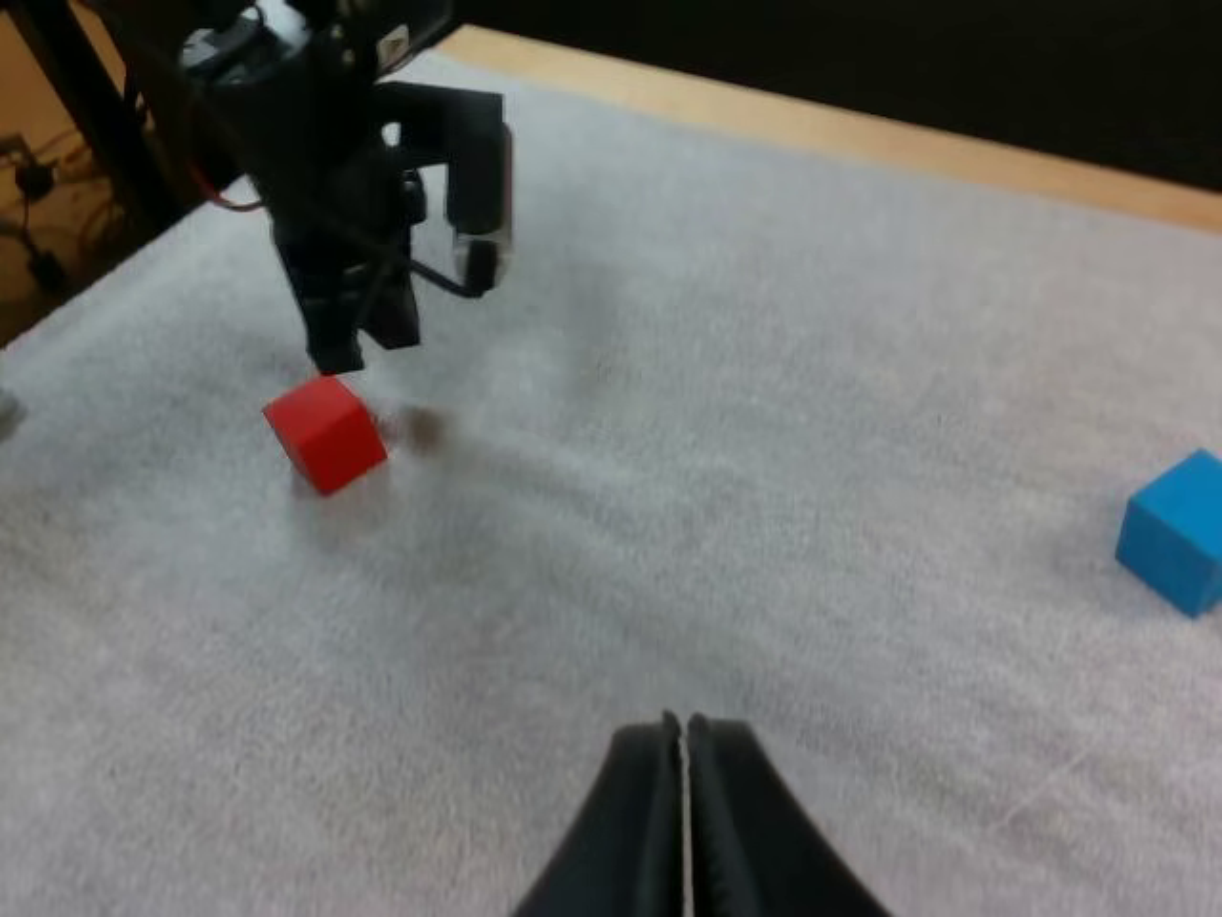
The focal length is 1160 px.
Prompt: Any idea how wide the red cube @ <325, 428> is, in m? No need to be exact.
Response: I'd estimate 0.04 m.

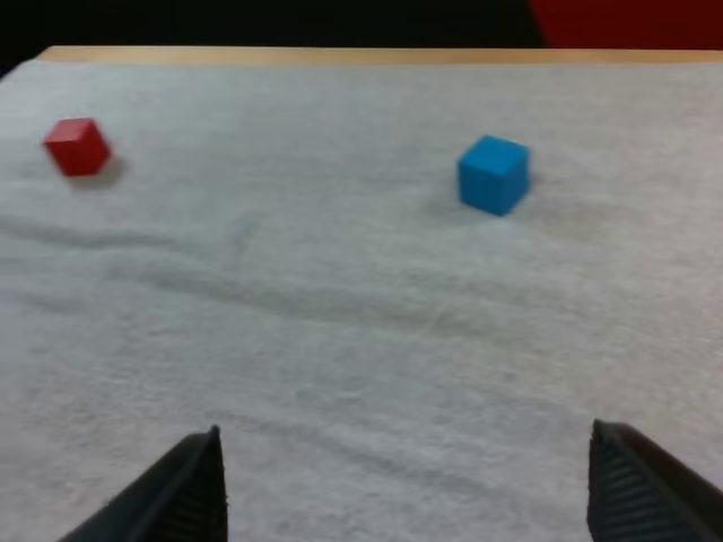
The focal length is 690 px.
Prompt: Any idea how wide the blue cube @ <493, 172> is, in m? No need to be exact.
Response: I'd estimate 0.05 m.

